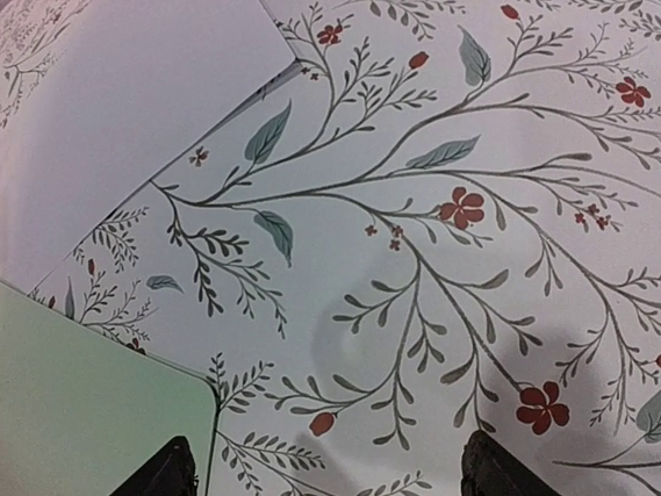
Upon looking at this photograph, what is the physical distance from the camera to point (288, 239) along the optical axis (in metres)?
0.157

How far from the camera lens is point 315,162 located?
6.30 inches

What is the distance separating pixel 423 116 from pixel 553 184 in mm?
56

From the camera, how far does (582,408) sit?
0.107 meters

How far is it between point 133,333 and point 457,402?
0.152m

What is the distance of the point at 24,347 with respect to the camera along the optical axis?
0.216m

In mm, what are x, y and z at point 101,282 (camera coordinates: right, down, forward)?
(-126, 19, 193)

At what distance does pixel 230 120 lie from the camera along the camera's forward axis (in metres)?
0.181

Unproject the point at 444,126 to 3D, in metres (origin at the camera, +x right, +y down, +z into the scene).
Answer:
(0.044, -0.047, 0.144)

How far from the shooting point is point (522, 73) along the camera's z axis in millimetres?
136

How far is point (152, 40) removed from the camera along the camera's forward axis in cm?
22.3

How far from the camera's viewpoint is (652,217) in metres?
0.110

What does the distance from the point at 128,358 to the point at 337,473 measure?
0.384 feet

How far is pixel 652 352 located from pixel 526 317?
0.164ft

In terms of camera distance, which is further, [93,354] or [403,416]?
[93,354]

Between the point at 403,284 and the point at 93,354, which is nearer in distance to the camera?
the point at 403,284

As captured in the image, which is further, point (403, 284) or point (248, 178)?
point (248, 178)

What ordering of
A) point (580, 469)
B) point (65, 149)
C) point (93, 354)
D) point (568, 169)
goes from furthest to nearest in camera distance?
point (65, 149) → point (93, 354) → point (568, 169) → point (580, 469)

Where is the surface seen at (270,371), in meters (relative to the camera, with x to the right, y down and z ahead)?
(-0.024, 0.048, 0.149)

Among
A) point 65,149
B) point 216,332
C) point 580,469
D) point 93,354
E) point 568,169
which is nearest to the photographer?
point 580,469

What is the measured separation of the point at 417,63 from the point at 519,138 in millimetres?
54

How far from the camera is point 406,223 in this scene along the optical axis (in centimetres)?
14.2

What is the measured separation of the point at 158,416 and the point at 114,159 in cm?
14.8
